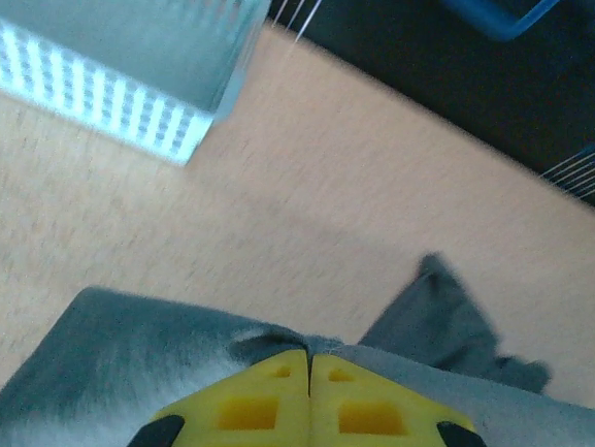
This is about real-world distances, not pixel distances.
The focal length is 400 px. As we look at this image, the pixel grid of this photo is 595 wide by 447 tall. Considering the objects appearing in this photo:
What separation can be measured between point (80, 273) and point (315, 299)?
20.2cm

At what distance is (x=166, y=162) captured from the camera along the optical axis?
1.226ft

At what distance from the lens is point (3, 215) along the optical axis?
11.57 inches

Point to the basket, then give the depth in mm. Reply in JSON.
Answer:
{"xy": [108, 104], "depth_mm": 318}

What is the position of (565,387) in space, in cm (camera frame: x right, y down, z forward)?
(34.7, 21.2, 50.5)

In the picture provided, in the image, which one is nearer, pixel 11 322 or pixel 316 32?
pixel 11 322

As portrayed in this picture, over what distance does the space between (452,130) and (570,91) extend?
0.548 feet

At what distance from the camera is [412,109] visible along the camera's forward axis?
23.66 inches

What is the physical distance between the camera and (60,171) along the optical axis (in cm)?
32.6

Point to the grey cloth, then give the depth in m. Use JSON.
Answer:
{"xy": [129, 342], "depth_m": 0.121}

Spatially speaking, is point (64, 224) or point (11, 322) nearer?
point (11, 322)

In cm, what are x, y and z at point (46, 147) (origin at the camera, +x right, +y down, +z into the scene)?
(-20.4, -6.2, 32.9)

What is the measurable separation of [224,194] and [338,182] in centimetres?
14.3

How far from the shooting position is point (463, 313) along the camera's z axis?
1.466 feet

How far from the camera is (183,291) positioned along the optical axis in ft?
1.088

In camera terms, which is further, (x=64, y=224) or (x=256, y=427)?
(x=64, y=224)

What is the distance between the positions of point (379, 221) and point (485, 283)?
6.78 inches

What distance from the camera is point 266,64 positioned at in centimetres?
49.2

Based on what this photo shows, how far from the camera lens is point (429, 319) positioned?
0.430 meters
